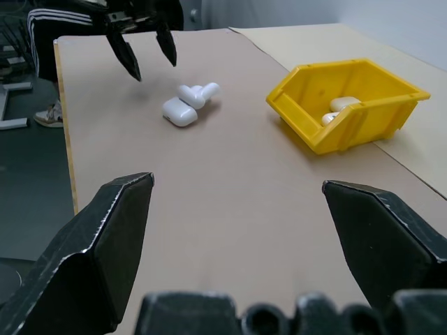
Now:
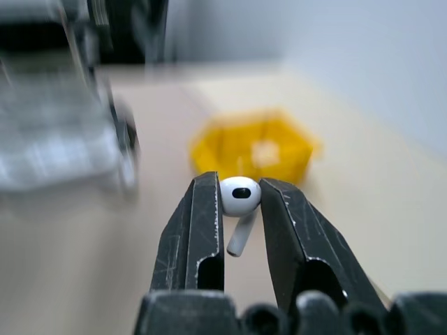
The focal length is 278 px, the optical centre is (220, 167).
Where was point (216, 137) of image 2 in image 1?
[303, 77]
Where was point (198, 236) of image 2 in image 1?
on the gripper
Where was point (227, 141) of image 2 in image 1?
[312, 82]
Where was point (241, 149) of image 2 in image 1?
[324, 94]
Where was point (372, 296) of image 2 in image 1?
on the gripper
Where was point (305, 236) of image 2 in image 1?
on the gripper
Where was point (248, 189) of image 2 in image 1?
moved
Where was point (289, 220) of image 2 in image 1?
on the gripper
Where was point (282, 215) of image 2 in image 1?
on the gripper
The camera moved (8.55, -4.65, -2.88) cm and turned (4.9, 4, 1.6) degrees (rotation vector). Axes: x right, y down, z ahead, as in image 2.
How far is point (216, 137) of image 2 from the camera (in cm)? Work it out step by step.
Same point in image 1: (303, 77)
Lens distortion: small
Corrected for the turn = (303, 77) rotated by (-4.9, -4, -1.6) degrees = (278, 102)
Disparity in x = 278 - 216 = 62 px
Pixels from centre = 278 - 220 = 58 px
Depth = (focal length × move right - pixels from centre × move ahead) / disparity = (278 × 8.55 - 58 × (-2.88)) / 62 = (2376.9 - (-167.04)) / 62 = 2543.94 / 62 = 41.0 cm
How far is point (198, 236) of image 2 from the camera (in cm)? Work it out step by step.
Same point in image 1: it moves with the camera, so can't triangulate
Estimated depth ≈ 6.2 cm
